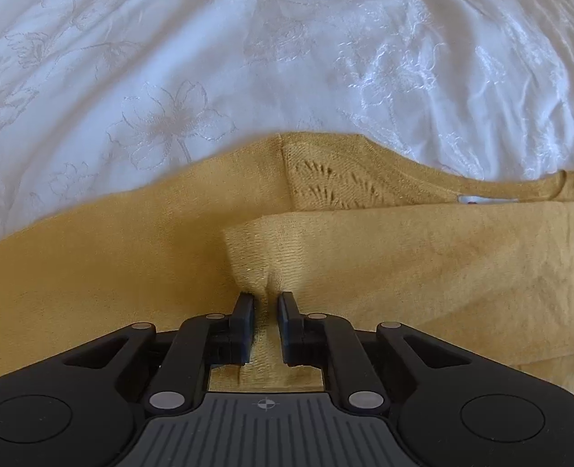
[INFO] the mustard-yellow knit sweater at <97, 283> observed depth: 0.160 meters
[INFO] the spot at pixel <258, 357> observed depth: 0.149 meters
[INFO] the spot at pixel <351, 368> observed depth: 0.074 meters
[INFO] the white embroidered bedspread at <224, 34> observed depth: 0.221 meters
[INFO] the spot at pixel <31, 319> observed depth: 0.146 meters
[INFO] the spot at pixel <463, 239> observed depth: 0.192 meters
